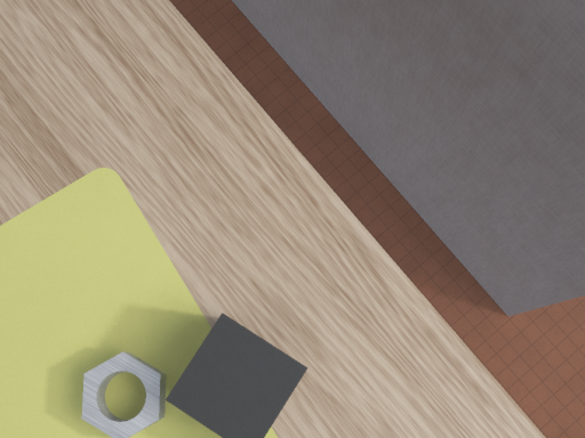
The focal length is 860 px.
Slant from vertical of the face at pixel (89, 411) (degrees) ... 90°
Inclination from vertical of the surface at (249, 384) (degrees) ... 90°
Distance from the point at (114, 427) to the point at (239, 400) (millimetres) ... 71 mm
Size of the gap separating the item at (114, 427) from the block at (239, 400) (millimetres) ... 7 mm
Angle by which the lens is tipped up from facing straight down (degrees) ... 10°
